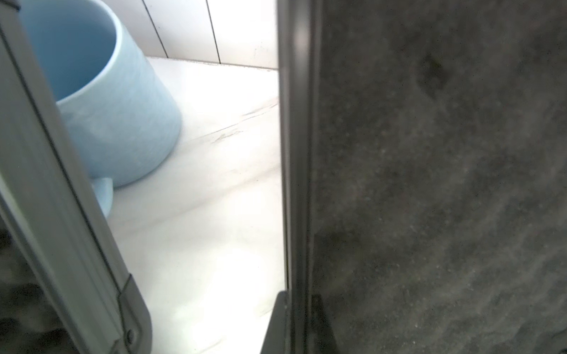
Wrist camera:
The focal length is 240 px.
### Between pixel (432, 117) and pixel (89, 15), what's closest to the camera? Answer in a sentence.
Pixel (432, 117) is nearer.

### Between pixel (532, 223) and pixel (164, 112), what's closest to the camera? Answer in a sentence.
Pixel (532, 223) is nearer.

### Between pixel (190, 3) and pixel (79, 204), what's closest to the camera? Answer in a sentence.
Pixel (79, 204) is nearer.

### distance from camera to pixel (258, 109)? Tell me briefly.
About 8.8 inches.

